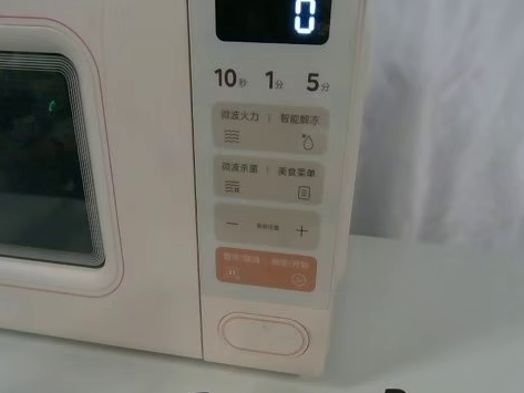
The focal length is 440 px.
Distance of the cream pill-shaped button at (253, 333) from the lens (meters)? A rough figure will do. about 0.27 m
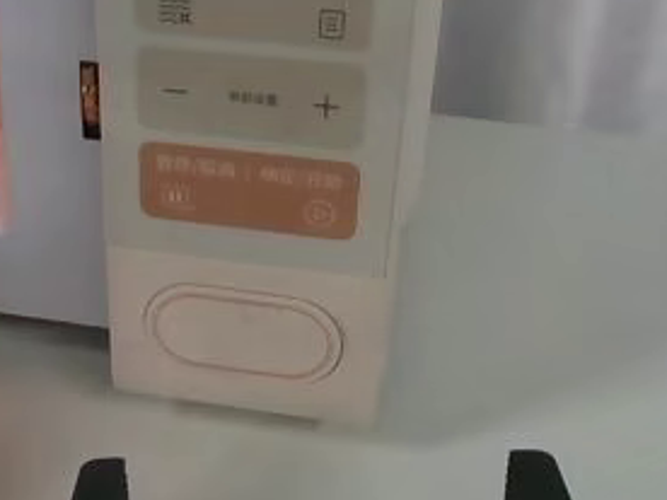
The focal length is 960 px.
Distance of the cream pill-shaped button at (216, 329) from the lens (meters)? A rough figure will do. about 0.28 m
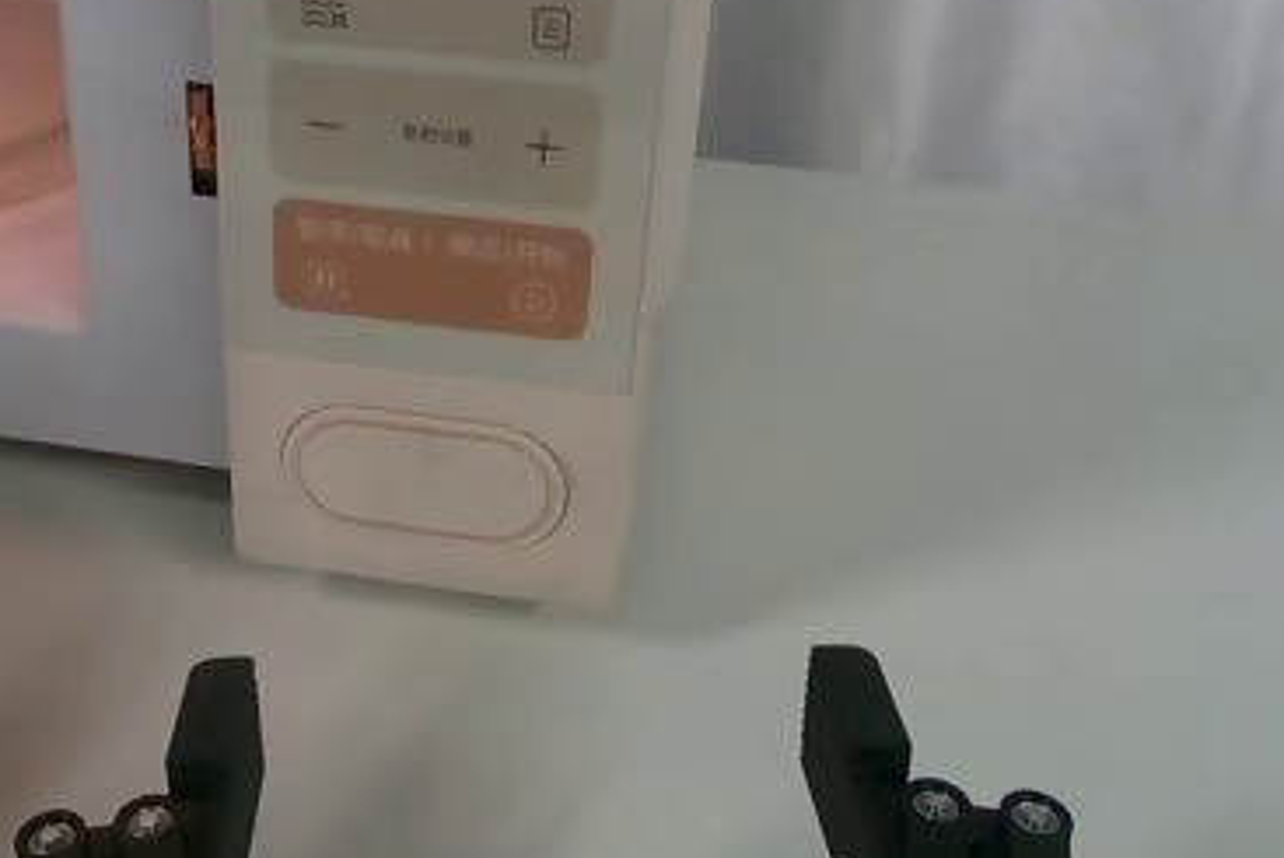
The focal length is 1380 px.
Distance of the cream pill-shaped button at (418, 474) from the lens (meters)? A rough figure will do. about 0.27 m
